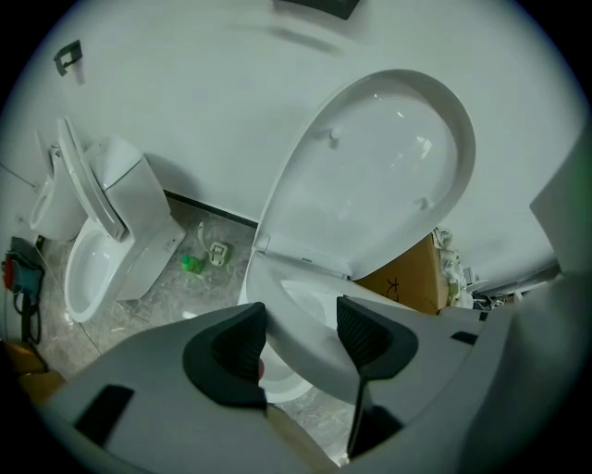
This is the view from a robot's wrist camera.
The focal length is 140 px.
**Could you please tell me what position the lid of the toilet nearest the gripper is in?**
Raised open.

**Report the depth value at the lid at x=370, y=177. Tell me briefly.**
Maybe 23.5 cm.

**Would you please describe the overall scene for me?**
A gripper with black fingertips is in front of a white toilet in a room with pale walls and a grey, marble-look floor. More white toilet fixtures stand to the left, with a small green item on the floor between them. A cardboard box and some clutter sit on the right.

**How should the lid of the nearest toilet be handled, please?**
Hold it by its outer edge and move it slowly so that it doesn't slam.

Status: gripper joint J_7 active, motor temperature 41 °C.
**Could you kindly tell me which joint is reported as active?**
The active joint is J_7.

